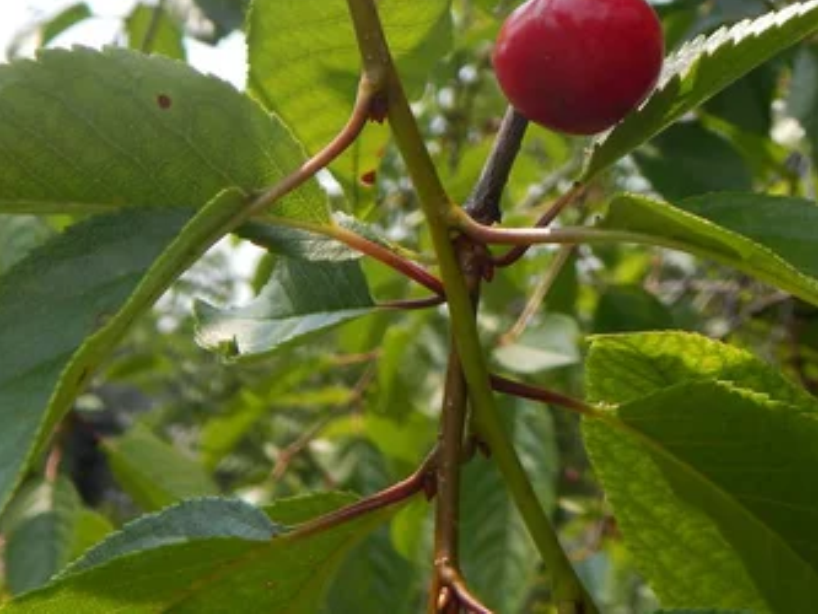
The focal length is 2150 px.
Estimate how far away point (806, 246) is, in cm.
22.1
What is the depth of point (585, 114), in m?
0.24
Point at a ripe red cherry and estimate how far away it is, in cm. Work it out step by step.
Position in the image: (580, 52)
Opposite edges: (507, 94), (652, 13)
Size in pixels = √((652 - 507)² + (94 - 13)²) = 166 px
Physical size ≈ 1.9 cm
Distance = focal length × physical size / size in pixels = 2150 × 1.9 / 166 = 24.6 cm
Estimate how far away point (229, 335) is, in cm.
24.3
